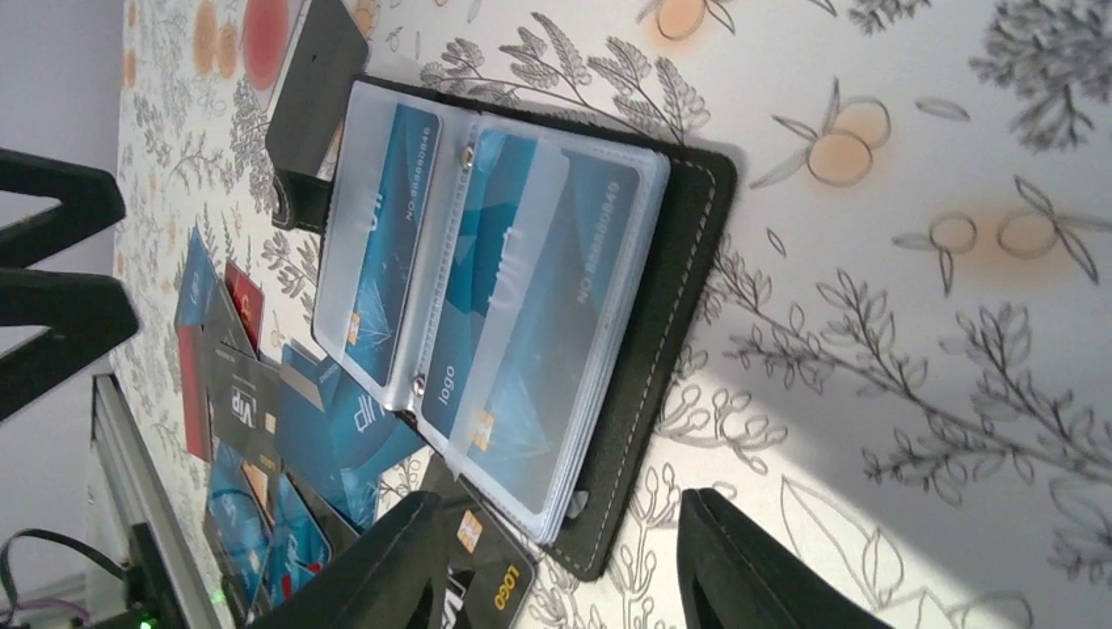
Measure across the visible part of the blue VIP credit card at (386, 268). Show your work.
True span ≈ 8.4 cm
Edge pixels: (365, 369), (419, 110)
Apparent span = √((419 - 365)² + (369 - 110)²) = 265 px
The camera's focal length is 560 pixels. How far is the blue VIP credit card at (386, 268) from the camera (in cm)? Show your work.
Distance = focal length · true span / apparent span = 560 · 8.4 / 265 = 17.8 cm
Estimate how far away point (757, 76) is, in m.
0.108
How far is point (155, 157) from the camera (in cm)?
39.7
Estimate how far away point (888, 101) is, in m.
0.093
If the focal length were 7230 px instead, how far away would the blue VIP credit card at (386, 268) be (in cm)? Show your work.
Distance = focal length · true span / apparent span = 7230 · 8.4 / 265 = 229.2 cm
